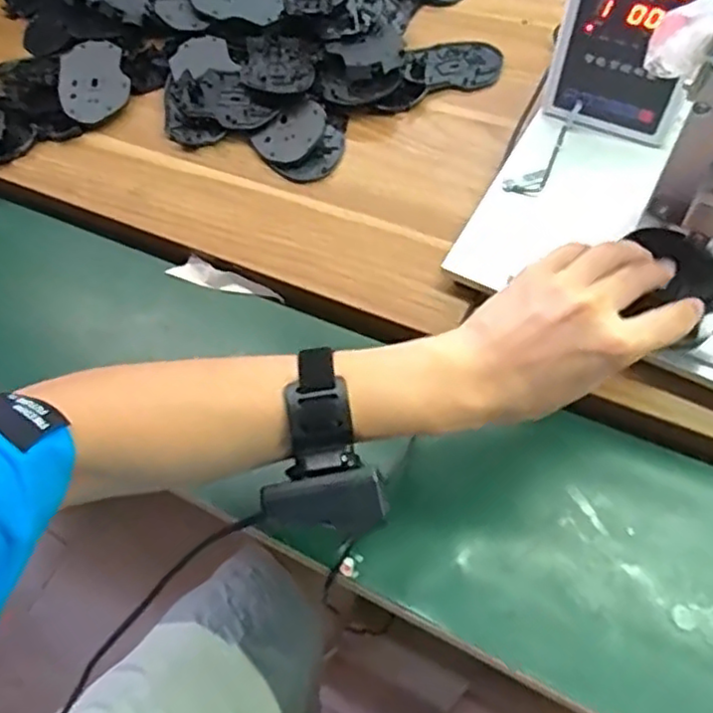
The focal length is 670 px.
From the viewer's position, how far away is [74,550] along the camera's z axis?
121.8 centimetres

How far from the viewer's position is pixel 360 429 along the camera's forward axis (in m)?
0.398

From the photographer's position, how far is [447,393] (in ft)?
1.307

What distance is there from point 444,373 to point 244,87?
39.8cm

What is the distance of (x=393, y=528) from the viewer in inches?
19.38

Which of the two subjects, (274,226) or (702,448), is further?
(274,226)

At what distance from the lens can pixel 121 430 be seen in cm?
36.9

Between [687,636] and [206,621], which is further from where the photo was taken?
[206,621]

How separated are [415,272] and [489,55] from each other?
304mm

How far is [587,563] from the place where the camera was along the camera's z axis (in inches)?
19.03

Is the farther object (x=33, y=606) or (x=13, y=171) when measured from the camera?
(x=33, y=606)

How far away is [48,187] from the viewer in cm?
61.5

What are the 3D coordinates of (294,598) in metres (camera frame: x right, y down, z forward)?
(-0.057, 0.204, 0.615)

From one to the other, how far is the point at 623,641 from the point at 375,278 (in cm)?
29.2

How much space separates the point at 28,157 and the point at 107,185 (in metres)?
0.098

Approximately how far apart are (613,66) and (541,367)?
31.3 cm

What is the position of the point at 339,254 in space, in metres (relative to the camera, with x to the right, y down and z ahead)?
(-0.015, -0.089, 0.568)

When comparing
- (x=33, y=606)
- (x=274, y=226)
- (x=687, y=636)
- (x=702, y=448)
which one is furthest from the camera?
(x=33, y=606)

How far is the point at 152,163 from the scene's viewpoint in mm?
621

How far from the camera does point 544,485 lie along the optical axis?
0.509 m

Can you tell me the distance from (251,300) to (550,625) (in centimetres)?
32.2

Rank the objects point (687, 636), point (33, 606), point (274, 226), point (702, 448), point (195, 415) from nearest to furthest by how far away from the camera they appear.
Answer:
point (195, 415) < point (687, 636) < point (702, 448) < point (274, 226) < point (33, 606)

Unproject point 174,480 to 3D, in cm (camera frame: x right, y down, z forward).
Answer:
(-10.6, 7.0, 39.0)
